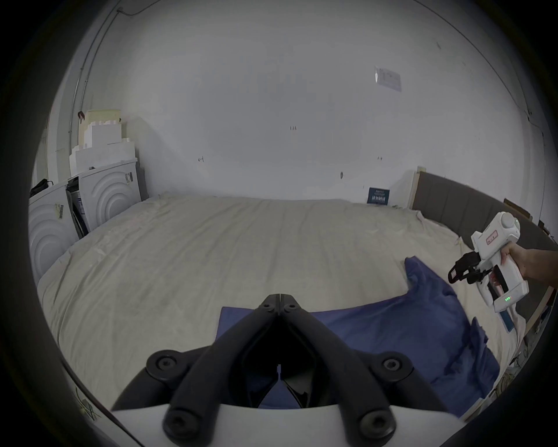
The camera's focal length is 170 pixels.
In terms of distance to the camera, between the spot at pixel column 371, row 216 and the spot at pixel column 313, row 129 the larger belongs to the spot at pixel column 313, row 129.
Of the spot at pixel column 302, row 268 and the spot at pixel column 399, row 195, the one with the larger depth is the spot at pixel column 399, row 195.
The camera sees the spot at pixel column 397, row 180 at a depth of 0.985 metres.
The distance from the camera to the spot at pixel column 276, row 268 is 0.426 metres.
The spot at pixel column 221, row 166 is at a depth of 1.052 metres.
